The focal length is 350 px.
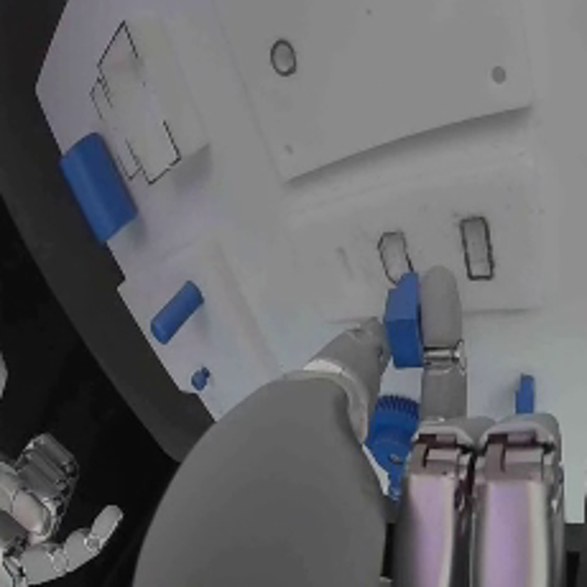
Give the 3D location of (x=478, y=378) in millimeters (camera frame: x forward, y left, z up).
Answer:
(154, -93, -33)

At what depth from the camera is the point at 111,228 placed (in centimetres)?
23.3

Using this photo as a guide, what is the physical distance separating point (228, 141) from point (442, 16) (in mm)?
113

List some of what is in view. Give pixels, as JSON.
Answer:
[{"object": "peg", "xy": [399, 327]}]

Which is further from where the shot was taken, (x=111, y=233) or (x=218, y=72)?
(x=111, y=233)

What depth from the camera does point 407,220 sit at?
134 millimetres

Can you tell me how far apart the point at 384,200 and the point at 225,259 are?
4.50 inches

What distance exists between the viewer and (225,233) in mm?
210

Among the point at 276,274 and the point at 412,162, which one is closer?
the point at 412,162

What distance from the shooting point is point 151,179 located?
0.634ft

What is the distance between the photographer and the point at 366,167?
14.2 centimetres

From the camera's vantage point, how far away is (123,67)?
0.573ft

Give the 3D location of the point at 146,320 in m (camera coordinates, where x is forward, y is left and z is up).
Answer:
(0.296, 0.129, -0.014)

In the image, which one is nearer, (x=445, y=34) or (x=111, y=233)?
(x=445, y=34)

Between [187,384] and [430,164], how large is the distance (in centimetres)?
26.4

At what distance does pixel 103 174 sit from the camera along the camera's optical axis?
8.91 inches

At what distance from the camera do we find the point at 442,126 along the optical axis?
0.379ft

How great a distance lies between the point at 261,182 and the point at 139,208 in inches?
4.73
